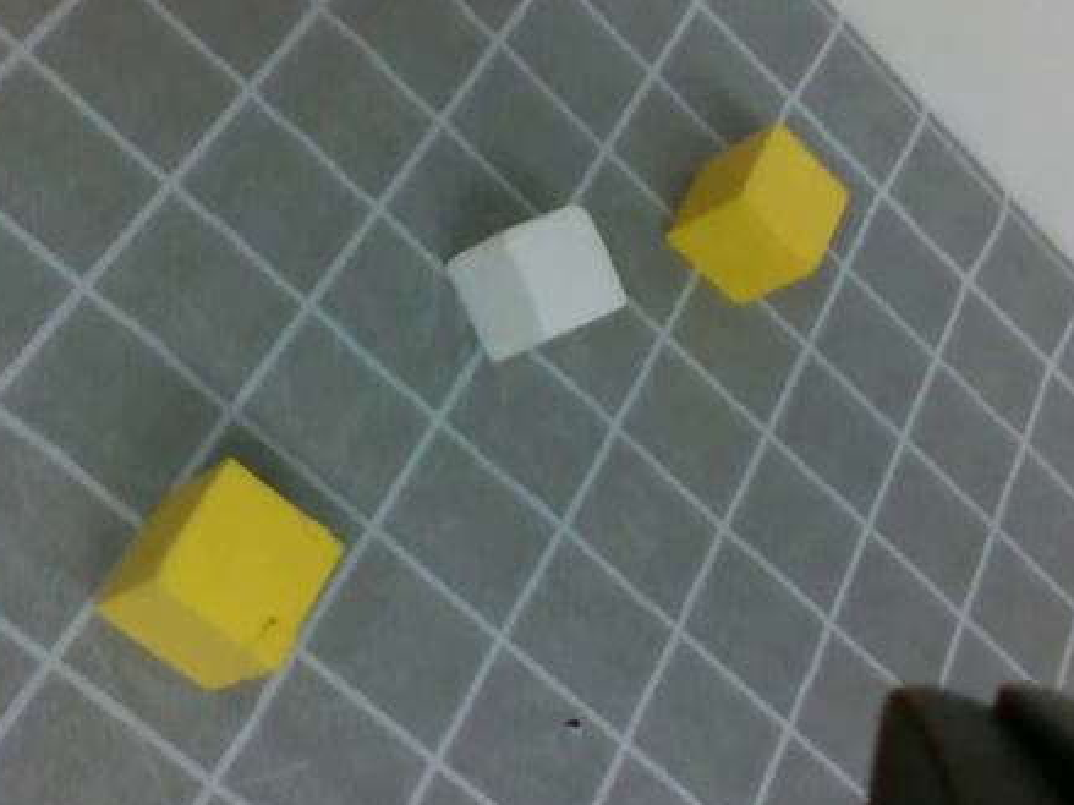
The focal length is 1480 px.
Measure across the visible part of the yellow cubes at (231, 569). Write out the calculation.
Physical size: about 4.9 cm
Edges: (167, 665), (280, 496)
Apparent size = sqrt((280 - 167)^2 + (665 - 496)^2) = 203 px
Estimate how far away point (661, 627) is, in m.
0.43
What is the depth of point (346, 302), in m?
0.41
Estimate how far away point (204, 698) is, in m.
0.35
